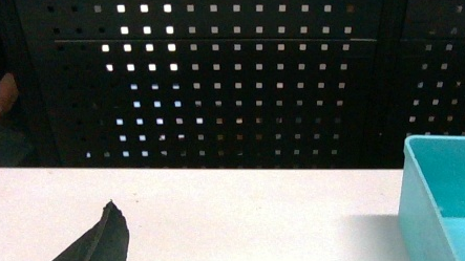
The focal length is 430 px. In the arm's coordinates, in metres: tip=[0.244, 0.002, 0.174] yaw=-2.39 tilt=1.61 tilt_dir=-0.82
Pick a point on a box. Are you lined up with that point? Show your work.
Box: at (451, 257)
Where the gripper would land if lowered straight down: below the image
Gap right in the image ~ 0.118 m
Gap up in the image ~ 0.141 m
Image right, in the arm's axes = (cos(yaw), sin(yaw)) = (cos(-2.39), sin(-2.39)) = (-0.731, -0.683)
Image up, in the arm's axes = (-sin(yaw), cos(yaw)) = (0.683, -0.731)
Move = gap right * image right + gap up * image up = 0.118 * (-0.731, -0.683) + 0.141 * (0.683, -0.731) = (0.010, -0.184) m
New position = tip + move = (0.244, 0.002) + (0.010, -0.184) = (0.254, -0.182) m
Distance to move = sqrt(0.010**2 + (-0.184)**2) = 0.184 m
Lined up (within 0.02 m)? 0.184 >= 0.02, so no
